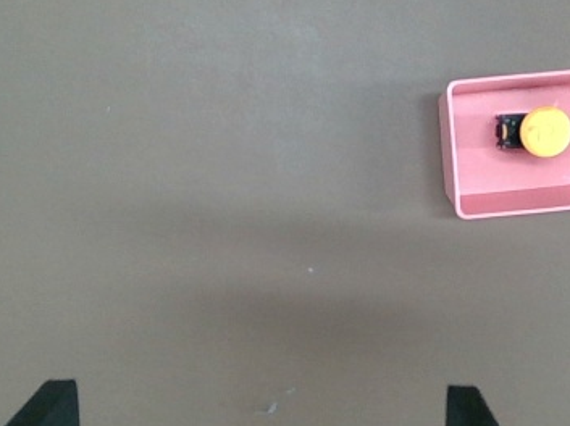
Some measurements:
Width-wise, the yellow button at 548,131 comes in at 1.5 in.
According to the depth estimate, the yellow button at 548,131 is 18.6 in from the camera.
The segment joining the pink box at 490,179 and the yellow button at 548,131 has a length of 3.8 in.
